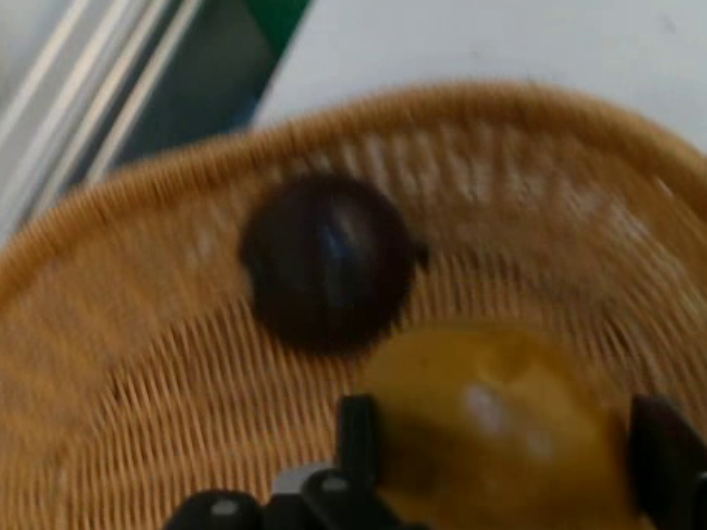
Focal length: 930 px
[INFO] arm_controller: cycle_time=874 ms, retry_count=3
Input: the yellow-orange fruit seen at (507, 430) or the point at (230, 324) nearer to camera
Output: the yellow-orange fruit seen at (507, 430)
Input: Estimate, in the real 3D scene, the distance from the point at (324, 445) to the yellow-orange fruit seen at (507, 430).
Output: 24 centimetres
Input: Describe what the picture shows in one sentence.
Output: A gripper with black fingers is at a yellow-orange fruit in a woven basket, with a dark round fruit lying nearby on a light surface's wicker container.
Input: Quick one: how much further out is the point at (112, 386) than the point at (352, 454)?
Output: 27 centimetres
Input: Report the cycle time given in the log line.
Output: The cycle time is 874 ms.
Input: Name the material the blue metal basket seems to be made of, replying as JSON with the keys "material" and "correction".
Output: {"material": "woven wicker", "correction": "The basket is not blue metal; it is tan-brown and woven."}
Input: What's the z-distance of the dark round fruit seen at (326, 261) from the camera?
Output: 36 centimetres
